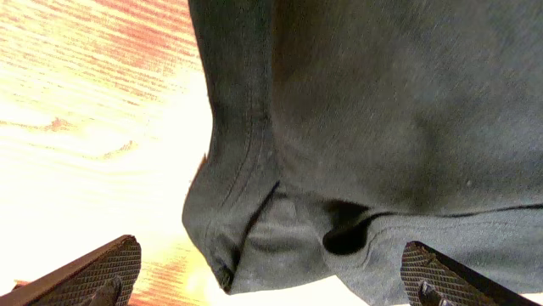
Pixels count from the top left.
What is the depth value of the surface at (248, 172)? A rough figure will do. Approx. 15 centimetres.
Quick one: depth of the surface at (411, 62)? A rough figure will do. Approx. 11 centimetres.
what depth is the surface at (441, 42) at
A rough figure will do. Approx. 11 centimetres.
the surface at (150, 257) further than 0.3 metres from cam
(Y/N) N.
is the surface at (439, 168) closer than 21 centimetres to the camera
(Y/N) Y.
